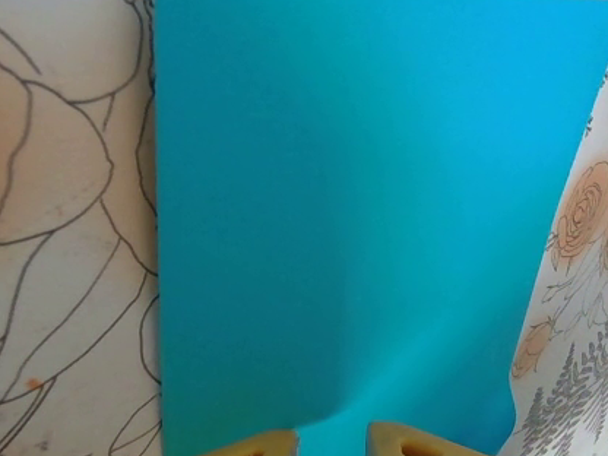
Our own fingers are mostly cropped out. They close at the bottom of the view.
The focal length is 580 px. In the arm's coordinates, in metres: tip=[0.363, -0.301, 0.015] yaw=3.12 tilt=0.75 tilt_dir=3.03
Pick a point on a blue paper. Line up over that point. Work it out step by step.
Blue paper: at (364, 143)
Spot straight below the gripper: (313, 439)
Error right in the picture ≈ 0.009 m
Error up in the picture ≈ 0.050 m
Picture right, in the arm's axes = (cos(yaw), sin(yaw)) = (cos(3.12), sin(3.12)) = (-1.000, 0.022)
Picture up, in the arm's axes = (-sin(yaw), cos(yaw)) = (-0.022, -1.000)
Move = error right × picture right + error up × picture up = 0.009 × (-1.000, 0.022) + 0.050 × (-0.022, -1.000) = (-0.010, -0.050) m
Target = tip + move = (0.363, -0.301) + (-0.010, -0.050) = (0.353, -0.351) m
Length of the move = √((-0.010)² + (-0.050)²) = 0.051 m
Lined up before the move (within 0.02 m)? 0.051 ≥ 0.02, so no
